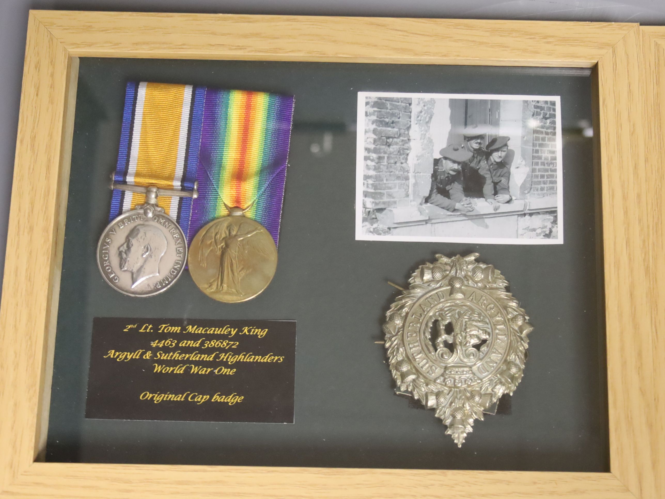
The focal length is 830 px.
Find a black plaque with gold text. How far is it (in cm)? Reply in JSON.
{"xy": [191, 370], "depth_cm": 32.4}
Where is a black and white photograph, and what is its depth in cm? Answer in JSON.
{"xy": [459, 169], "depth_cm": 33.5}
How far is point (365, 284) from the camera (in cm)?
33.2
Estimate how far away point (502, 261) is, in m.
0.33
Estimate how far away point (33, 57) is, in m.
0.33
